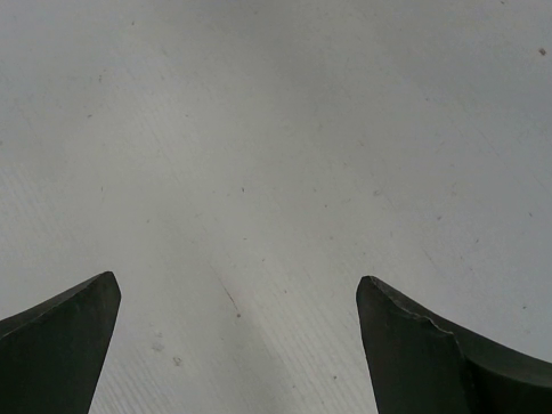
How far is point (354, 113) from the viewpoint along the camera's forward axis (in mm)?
349

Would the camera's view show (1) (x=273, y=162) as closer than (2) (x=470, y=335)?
No

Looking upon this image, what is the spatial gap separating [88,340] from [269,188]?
21.2 cm

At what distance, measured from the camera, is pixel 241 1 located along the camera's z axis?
37.8 cm

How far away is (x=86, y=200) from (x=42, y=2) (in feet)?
0.59

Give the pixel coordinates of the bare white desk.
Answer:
(233,94)

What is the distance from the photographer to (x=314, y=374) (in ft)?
0.91

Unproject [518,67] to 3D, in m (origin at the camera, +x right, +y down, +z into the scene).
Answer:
(0.197, -0.113, 0.377)

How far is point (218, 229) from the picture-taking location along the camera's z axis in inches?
12.06

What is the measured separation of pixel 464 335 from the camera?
95mm

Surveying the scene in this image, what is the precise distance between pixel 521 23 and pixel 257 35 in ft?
0.74

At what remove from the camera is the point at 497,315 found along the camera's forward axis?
30.2cm

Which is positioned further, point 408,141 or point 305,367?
point 408,141

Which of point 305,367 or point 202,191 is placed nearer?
point 305,367

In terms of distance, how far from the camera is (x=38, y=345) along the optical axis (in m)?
0.09

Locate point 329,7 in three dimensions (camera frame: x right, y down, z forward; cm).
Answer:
(4.4, -16.5, 38.4)

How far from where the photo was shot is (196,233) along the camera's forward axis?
30.4 cm

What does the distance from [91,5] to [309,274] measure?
0.914ft
